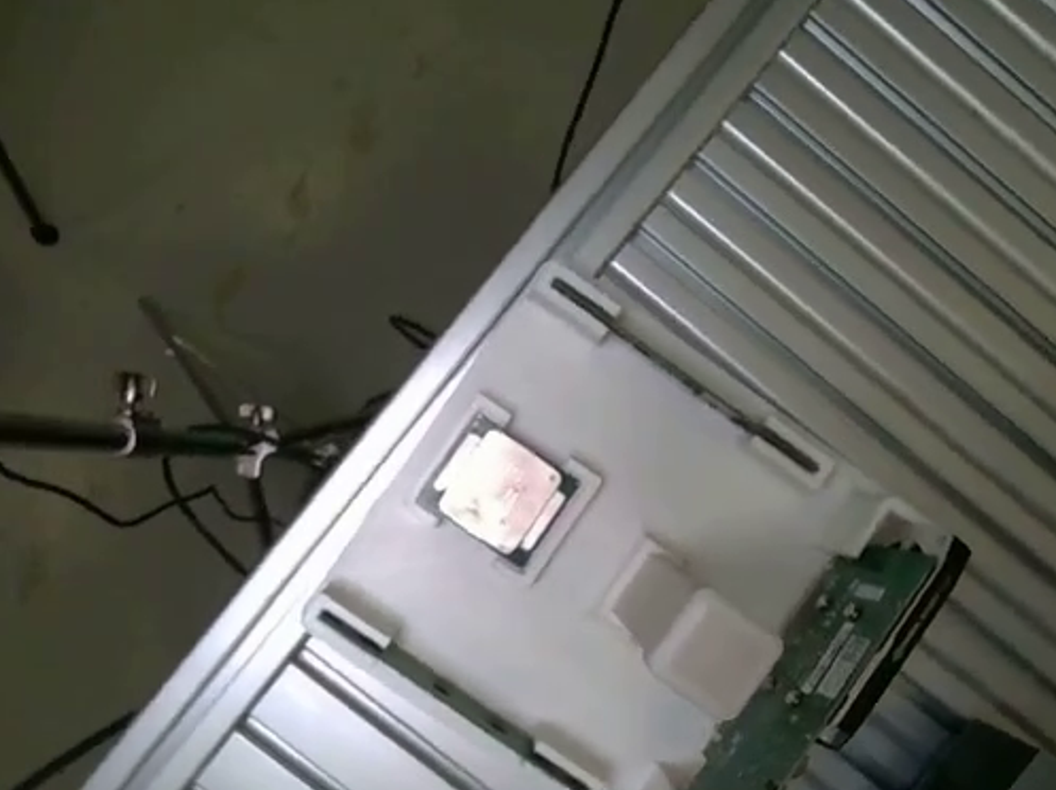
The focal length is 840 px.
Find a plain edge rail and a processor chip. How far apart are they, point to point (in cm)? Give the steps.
Plain edge rail: at (651, 143), depth ≈ 36.9 cm
Processor chip: at (498, 489), depth ≈ 34.9 cm
Gap in the image plane ≈ 16.8 cm
Depth gap = 36.9 − 34.9 = 2.0 cm
Straight-line distance = √(gap in the image plane² + depth gap²) = √(16.8² + 2.0²) = 16.9 cm
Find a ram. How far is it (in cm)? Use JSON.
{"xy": [759, 742], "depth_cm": 32.2}
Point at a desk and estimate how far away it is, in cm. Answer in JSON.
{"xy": [961, 268], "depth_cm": 37.6}
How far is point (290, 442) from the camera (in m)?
0.847
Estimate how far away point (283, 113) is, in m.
1.199
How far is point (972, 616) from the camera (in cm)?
38.2
